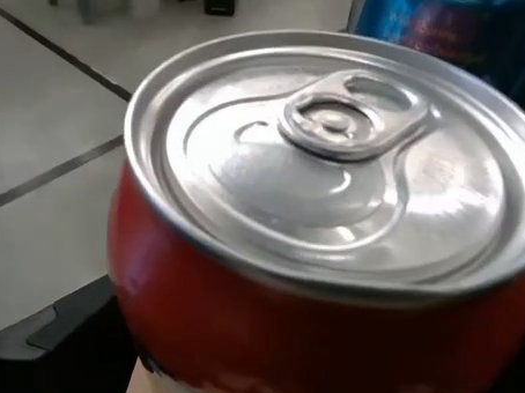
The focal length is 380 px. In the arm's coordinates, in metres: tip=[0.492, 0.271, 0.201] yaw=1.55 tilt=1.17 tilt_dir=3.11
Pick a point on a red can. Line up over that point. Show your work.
Red can: pixel (330, 231)
Going straight down, the gripper lands at: (274, 276)
Gap right in the image ≈ 0.005 m
Gap up in the image ≈ -0.018 m, ignoring height (the point only appears above the landing spot because of the viewpoint)
Image right, in the arm's axes = (cos(yaw), sin(yaw)) = (cos(1.55), sin(1.55)) = (0.021, 1.000)
Image up, in the arm's axes = (-sin(yaw), cos(yaw)) = (-1.000, 0.021)
Move = gap right × image right + gap up × image up = 0.005 × (0.021, 1.000) + (-0.018) × (-1.000, 0.021) = (0.018, 0.005) m
Goal = tip + move = (0.492, 0.271) + (0.018, 0.005) = (0.510, 0.276) m
Length of the move = √(0.018² + 0.005²) = 0.019 m
Already lined up (within 0.02 m)? 0.019 < 0.02, so yes
